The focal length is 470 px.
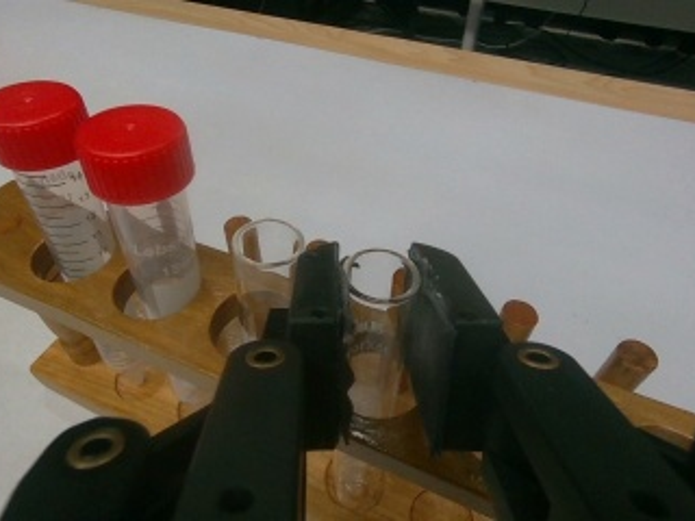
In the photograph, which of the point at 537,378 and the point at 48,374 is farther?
the point at 48,374

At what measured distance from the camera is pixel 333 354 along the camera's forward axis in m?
0.075

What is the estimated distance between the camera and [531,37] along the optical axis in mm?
1894

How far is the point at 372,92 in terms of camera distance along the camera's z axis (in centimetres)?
36.2

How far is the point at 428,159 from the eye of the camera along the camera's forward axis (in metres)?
0.304

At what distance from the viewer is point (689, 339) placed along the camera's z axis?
215 mm

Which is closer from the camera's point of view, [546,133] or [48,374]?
[48,374]

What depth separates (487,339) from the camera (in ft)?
0.241

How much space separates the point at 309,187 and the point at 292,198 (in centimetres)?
1.4

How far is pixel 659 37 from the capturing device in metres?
1.781

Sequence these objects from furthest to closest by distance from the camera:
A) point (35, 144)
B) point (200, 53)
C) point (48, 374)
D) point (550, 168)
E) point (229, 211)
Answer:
1. point (200, 53)
2. point (550, 168)
3. point (229, 211)
4. point (48, 374)
5. point (35, 144)

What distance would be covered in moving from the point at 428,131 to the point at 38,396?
27.2 centimetres

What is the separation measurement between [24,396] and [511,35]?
2113 millimetres

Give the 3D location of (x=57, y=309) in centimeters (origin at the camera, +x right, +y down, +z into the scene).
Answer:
(-7.3, 1.2, 11.6)

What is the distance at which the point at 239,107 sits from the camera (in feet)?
1.134

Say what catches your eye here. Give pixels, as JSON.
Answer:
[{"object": "uncapped glass tube", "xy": [378, 315]}]

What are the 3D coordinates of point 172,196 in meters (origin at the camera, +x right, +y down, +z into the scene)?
(-0.035, -0.013, 0.092)

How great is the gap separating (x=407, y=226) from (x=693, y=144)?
21.2 cm
